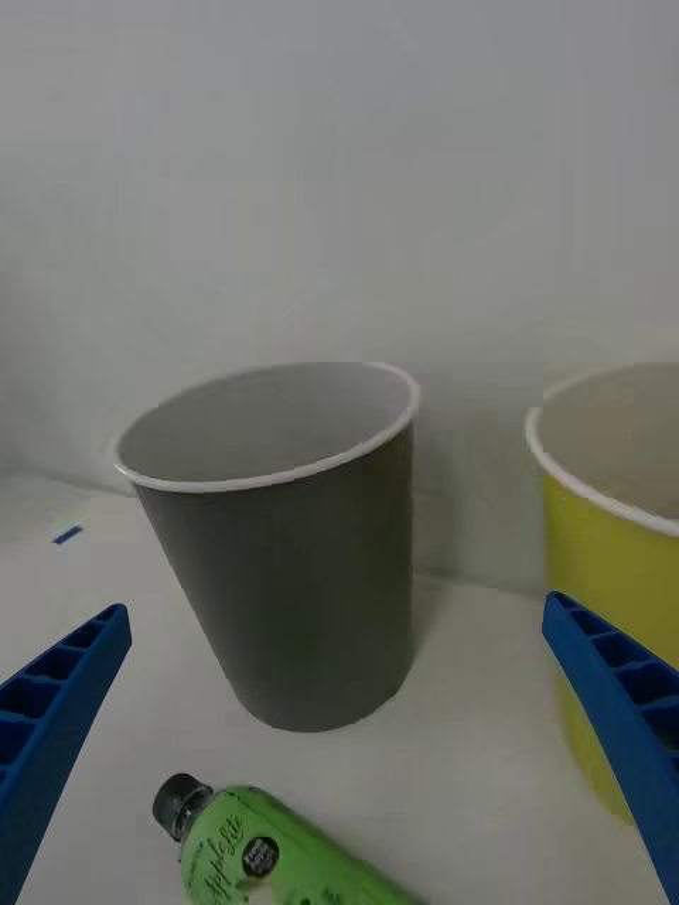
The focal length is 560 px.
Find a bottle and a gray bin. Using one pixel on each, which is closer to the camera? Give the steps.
Bottle: pixel (262, 856), depth ~ 27.6 cm
Gray bin: pixel (283, 566), depth ~ 32.2 cm
Compare the depths: 27.6 < 32.2
Closer: bottle
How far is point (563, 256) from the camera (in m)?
0.361
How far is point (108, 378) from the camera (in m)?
0.674
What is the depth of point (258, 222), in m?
0.471
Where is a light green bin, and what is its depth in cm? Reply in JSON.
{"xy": [616, 566], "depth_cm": 23.6}
